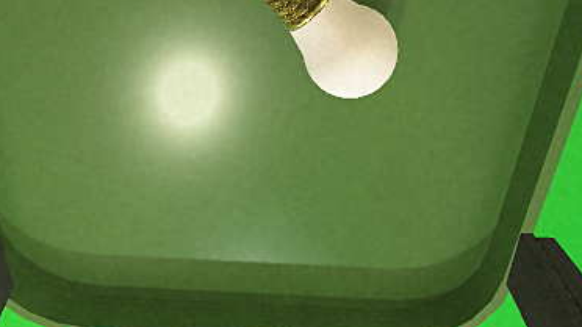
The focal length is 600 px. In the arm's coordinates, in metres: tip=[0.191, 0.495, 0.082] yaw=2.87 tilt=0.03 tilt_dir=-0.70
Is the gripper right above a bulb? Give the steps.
Bulb: at (329, 27)
Spot straight below the gripper: (265, 51)
Gap right in the image ≈ 0.018 m
Gap up in the image ≈ 0.017 m
Image right, in the arm's axes = (cos(yaw), sin(yaw)) = (cos(2.87), sin(2.87)) = (-0.963, 0.268)
Image up, in the arm's axes = (-sin(yaw), cos(yaw)) = (-0.268, -0.963)
Move = gap right × image right + gap up × image up = 0.018 × (-0.963, 0.268) + 0.017 × (-0.268, -0.963) = (-0.022, -0.012) m
New position = tip + move = (0.191, 0.495) + (-0.022, -0.012) = (0.169, 0.483) m
Length of the move = √((-0.022)² + (-0.012)²) = 0.025 m
Lined up (within 0.02 m)? 0.025 ≥ 0.02, so no
